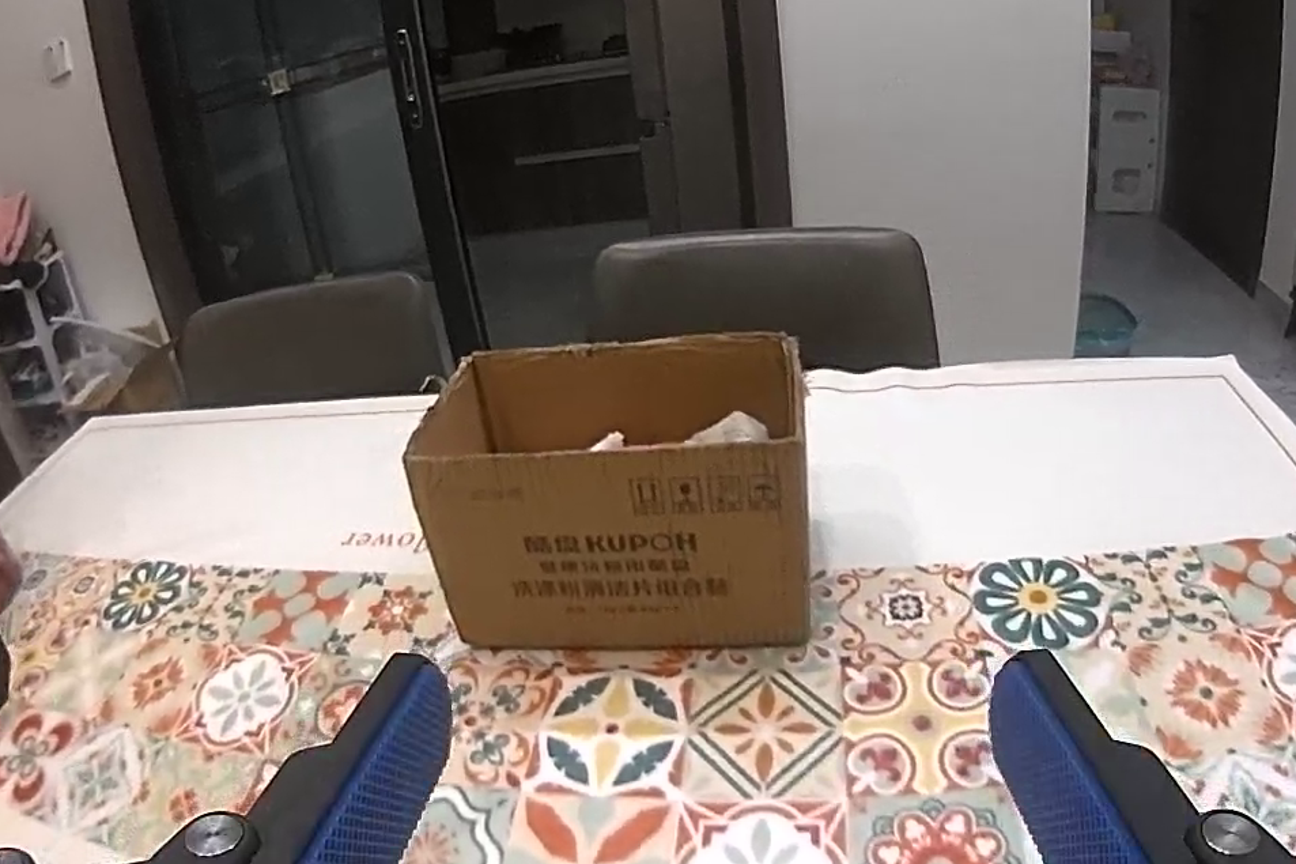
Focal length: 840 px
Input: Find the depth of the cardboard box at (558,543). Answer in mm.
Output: 482 millimeters
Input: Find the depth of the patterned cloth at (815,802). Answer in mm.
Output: 418 millimeters
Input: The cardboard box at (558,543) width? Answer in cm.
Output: 23 centimeters
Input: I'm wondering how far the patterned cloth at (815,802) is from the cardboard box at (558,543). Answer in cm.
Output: 21 centimeters
